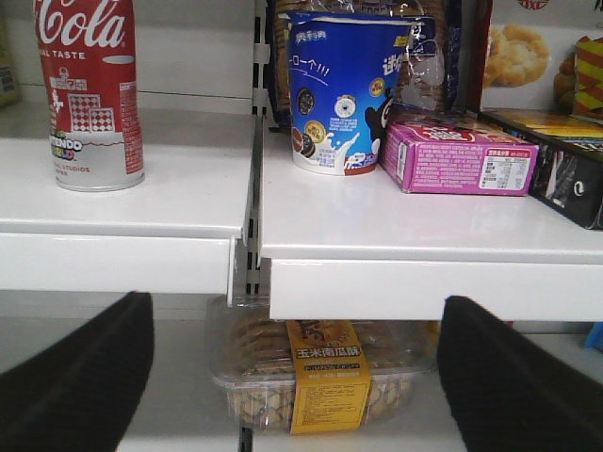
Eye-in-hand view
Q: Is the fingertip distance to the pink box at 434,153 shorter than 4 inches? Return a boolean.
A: false
